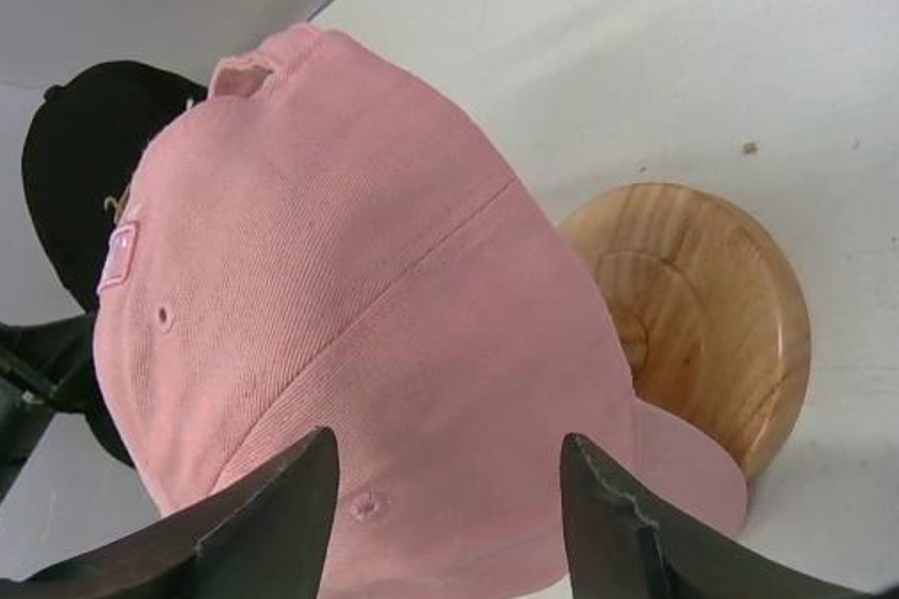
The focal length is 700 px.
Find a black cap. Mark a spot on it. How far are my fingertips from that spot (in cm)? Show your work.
Where the fingertips would meet: pixel (447, 449), depth ≈ 14.9 cm
Black cap: pixel (95, 125), depth ≈ 53.0 cm
Forward = object depth - fingertip depth = 53.0 - 14.9 = 38.1 cm
Right of the fingertips ≈ -28.8 cm
Down from the fingertips ≈ -20.6 cm
Distance = √(forward² + right² + down²) = √(38.1² + (-28.8)² + (-20.6)²) = 52.0 cm
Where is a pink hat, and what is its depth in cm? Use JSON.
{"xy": [331, 258], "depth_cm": 16.0}
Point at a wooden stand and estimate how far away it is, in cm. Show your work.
Pixel: (699, 288)
Edges: (646, 185), (773, 458)
Apparent size = √((773 - 646)² + (458 - 185)²) = 301 px
Real size ≈ 13.0 cm
Distance from the camera = focal length × real size / apparent size = 700 × 13.0 / 301 = 30.2 cm
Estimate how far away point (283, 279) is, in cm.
15.8
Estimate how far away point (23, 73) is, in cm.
73.7
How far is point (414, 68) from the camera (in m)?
0.487
